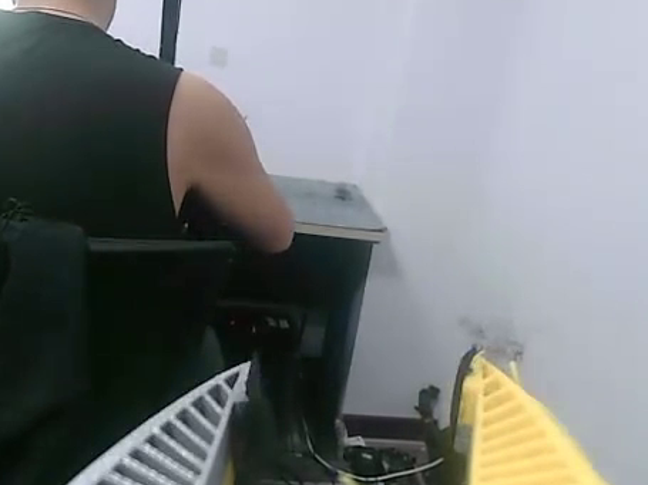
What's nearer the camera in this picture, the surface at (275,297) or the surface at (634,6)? the surface at (634,6)
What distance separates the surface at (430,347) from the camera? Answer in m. about 1.91 m
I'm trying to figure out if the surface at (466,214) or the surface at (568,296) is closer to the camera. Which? the surface at (568,296)
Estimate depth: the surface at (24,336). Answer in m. about 0.62 m
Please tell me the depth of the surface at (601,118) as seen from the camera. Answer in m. about 1.24 m
